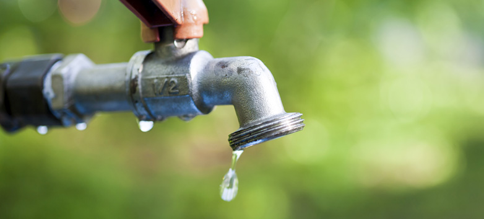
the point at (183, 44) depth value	22 cm
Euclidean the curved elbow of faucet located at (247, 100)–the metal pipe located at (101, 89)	6 cm
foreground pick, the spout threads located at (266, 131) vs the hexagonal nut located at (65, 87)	the spout threads
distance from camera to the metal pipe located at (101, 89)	23 cm
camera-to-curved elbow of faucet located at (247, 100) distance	20 cm
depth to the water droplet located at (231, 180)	23 cm
